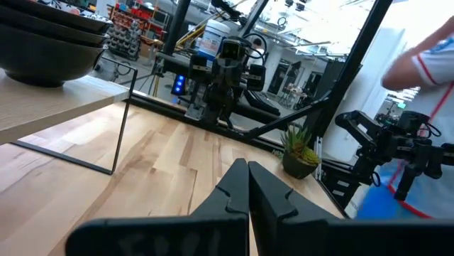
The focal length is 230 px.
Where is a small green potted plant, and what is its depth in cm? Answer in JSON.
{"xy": [300, 157], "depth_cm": 83.8}
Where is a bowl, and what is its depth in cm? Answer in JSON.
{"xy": [43, 61], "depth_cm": 22.3}
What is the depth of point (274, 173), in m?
0.815
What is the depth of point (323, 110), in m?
0.902
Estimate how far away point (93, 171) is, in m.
0.444
